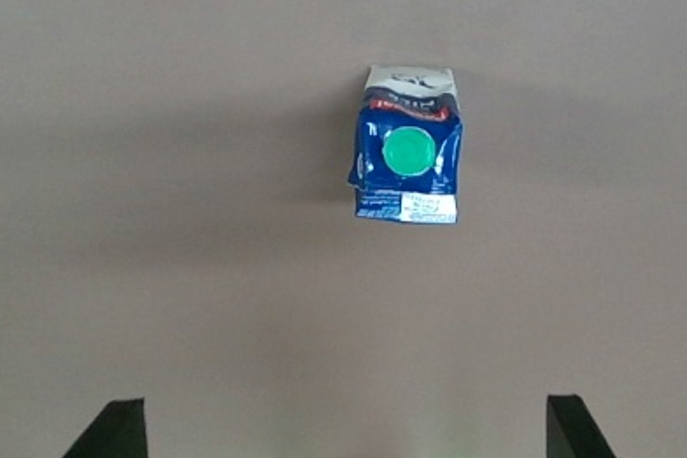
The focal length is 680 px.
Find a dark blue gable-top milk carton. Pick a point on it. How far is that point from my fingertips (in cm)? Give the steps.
Where the fingertips would meet: at (346, 407), depth ~ 16.4 cm
Dark blue gable-top milk carton: at (409, 127), depth ~ 44.9 cm
Forward = object depth - fingertip depth = 44.9 - 16.4 = 28.5 cm
Right of the fingertips ~ 2.3 cm
Down from the fingertips ~ -8.2 cm
Total distance = sqrt(forward**2 + right**2 + down**2) = sqrt(28.5**2 + 2.3**2 + (-8.2)**2) = 29.7 cm
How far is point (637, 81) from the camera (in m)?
0.635
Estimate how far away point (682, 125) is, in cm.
64.5
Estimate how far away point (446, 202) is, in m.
0.453
